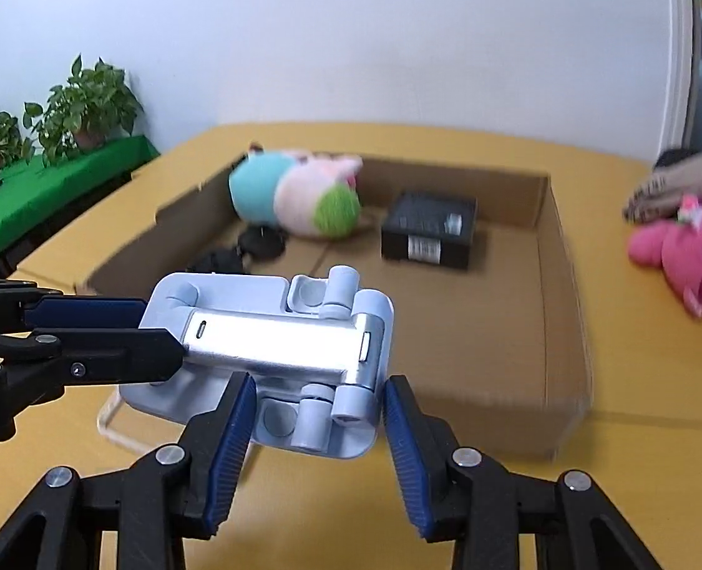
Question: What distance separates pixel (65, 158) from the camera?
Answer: It's roughly 44.1 inches from the lens.

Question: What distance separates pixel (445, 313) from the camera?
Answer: It's roughly 14.9 inches from the lens.

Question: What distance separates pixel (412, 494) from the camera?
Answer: It's roughly 3.0 inches from the lens.

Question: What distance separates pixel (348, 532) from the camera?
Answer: It's roughly 8.7 inches from the lens.

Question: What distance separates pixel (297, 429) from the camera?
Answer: It's roughly 4.5 inches from the lens.

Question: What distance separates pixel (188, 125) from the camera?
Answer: It's roughly 45.3 inches from the lens.

